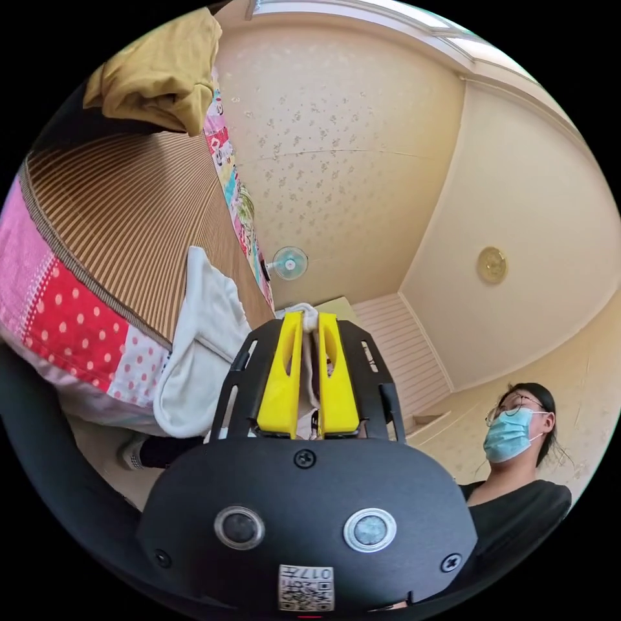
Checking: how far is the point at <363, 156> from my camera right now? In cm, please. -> The camera is 128.5 cm from the point at <363, 156>.
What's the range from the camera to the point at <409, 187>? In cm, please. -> About 162.8 cm.
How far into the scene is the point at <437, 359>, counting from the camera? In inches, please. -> Depth: 113.4 in.
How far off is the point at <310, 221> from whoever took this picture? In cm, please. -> Looks like 179.7 cm.
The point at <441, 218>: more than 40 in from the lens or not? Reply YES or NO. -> YES
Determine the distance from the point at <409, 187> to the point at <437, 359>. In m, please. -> Somewhere around 2.883 m.
